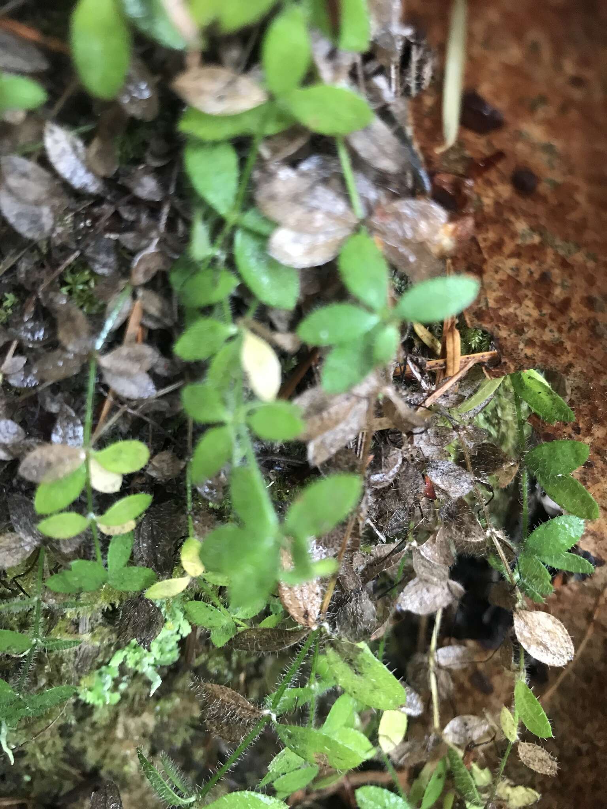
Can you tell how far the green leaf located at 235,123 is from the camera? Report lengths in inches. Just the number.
2.2
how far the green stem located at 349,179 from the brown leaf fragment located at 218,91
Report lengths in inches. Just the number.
0.6
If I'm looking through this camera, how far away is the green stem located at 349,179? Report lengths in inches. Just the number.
2.3
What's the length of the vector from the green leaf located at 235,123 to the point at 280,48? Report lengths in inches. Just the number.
0.3
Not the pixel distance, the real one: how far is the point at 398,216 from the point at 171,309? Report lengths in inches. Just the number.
1.1
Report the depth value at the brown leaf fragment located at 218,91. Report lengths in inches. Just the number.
2.1
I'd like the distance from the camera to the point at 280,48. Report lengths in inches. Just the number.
2.0
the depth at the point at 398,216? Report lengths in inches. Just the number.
2.3
